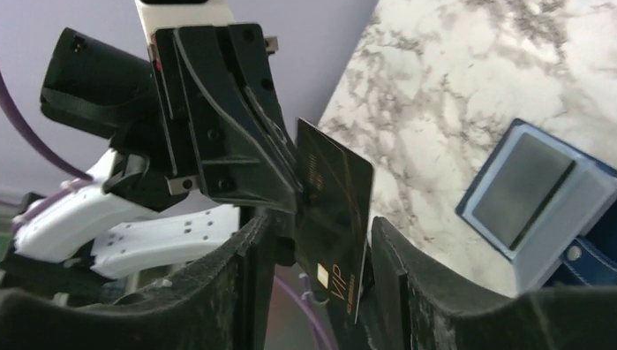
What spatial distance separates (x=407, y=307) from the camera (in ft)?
0.265

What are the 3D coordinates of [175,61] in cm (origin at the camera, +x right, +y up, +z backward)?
(-7.5, 6.4, -22.0)

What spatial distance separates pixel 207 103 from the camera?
22.6cm

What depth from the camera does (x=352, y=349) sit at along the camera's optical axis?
1.518 feet

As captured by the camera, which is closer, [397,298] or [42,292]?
[397,298]

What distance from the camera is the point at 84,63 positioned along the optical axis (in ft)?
0.881

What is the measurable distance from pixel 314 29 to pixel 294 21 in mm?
38

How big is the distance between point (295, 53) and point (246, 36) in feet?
1.513

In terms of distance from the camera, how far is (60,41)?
0.260 meters

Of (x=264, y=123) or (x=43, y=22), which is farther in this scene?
(x=43, y=22)

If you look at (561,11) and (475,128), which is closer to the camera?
(561,11)

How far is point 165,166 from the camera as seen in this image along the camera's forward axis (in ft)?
1.083

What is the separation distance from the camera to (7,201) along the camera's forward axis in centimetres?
69.4

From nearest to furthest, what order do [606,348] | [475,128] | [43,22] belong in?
1. [606,348]
2. [475,128]
3. [43,22]

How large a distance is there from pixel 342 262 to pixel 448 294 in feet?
0.326

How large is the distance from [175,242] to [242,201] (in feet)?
0.963

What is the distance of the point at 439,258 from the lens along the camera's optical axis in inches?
14.79

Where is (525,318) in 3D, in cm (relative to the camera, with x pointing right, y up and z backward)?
(2.1, -1.4, -3.6)

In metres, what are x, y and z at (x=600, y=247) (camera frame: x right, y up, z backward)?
(0.177, -0.044, -0.218)

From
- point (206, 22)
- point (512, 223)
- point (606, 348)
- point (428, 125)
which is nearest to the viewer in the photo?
point (606, 348)

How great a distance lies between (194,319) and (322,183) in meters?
0.102

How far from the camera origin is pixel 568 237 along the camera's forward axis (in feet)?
0.736

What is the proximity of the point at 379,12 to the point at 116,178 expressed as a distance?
1.488 feet
